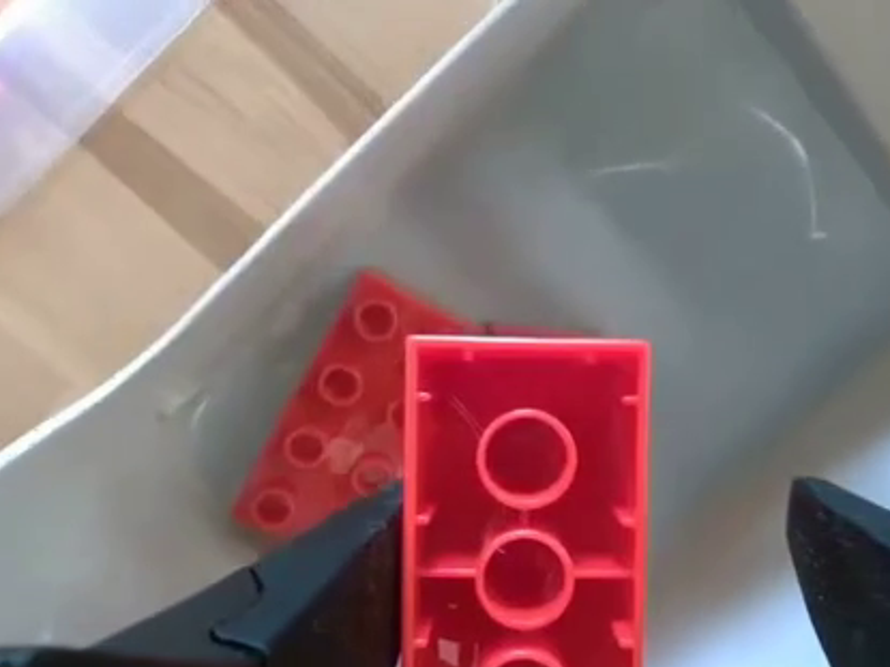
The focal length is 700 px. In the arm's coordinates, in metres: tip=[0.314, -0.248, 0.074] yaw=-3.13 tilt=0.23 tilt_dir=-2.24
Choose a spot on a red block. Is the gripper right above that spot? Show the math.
Red block: at (526, 580)
Going straight down, the gripper lands at: (613, 505)
Error right in the picture ≈ -0.015 m
Error up in the picture ≈ -0.005 m
Picture right, in the arm's axes = (cos(yaw), sin(yaw)) = (cos(-3.13), sin(-3.13)) = (-1.000, -0.012)
Picture up, in the arm's axes = (-sin(yaw), cos(yaw)) = (0.012, -1.000)
Move = error right × picture right + error up × picture up = -0.015 × (-1.000, -0.012) + (-0.005) × (0.012, -1.000) = (0.015, 0.005) m
Goal = tip + move = (0.314, -0.248) + (0.015, 0.005) = (0.329, -0.243) m
Length of the move = √(0.015² + 0.005²) = 0.016 m
Lined up (within 0.02 m)? 0.016 < 0.02, so yes
